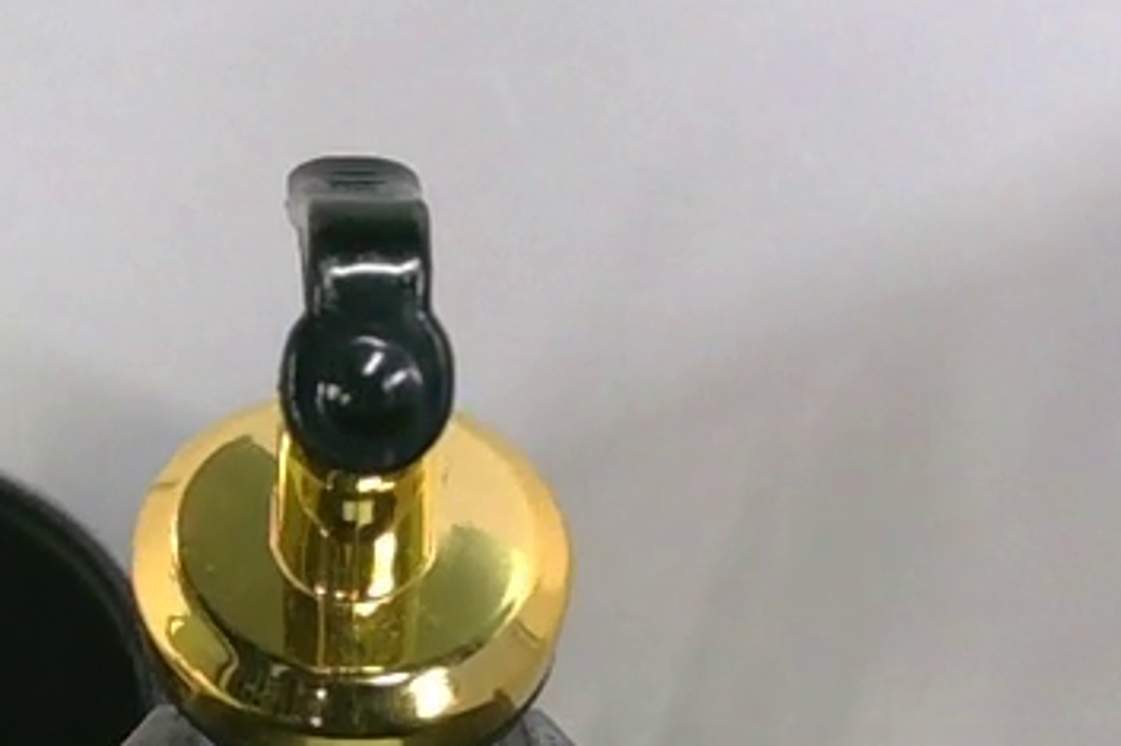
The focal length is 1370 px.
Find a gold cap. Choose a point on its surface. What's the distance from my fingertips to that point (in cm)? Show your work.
Where the fingertips would meet: at (355, 734), depth ≈ 14.9 cm
Gold cap: at (354, 553), depth ≈ 9.9 cm
Ahead = object depth - fingertip depth = 9.9 - 14.9 = -5.0 cm
Right of the fingertips ≈ 0.0 cm
Down from the fingertips ≈ -1.9 cm
Total distance = sqrt(ahead^2 + right^2 + down^2) = sqrt((-5.0)^2 + 0.0^2 + (-1.9)^2) = 5.3 cm
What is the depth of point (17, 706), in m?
0.474
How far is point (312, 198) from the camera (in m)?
0.089
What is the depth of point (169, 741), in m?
0.128
